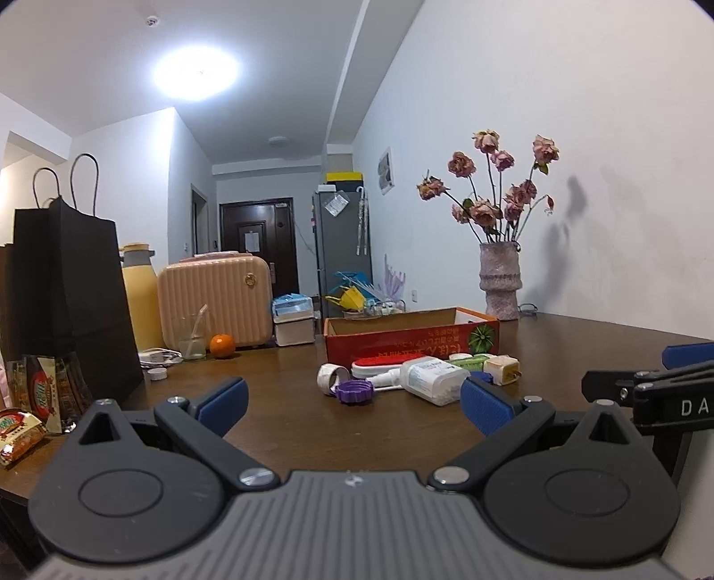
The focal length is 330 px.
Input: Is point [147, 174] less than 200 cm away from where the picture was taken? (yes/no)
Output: No
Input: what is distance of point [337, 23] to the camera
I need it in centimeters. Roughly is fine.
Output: It's about 181 cm away.
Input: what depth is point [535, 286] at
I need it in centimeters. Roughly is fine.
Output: Roughly 107 cm from the viewpoint.
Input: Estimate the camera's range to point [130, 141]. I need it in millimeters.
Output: The depth is 2512 mm.
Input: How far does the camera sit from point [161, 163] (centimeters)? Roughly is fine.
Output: Roughly 261 cm from the viewpoint.
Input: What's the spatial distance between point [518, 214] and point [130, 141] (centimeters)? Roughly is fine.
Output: About 347 cm, straight-line.
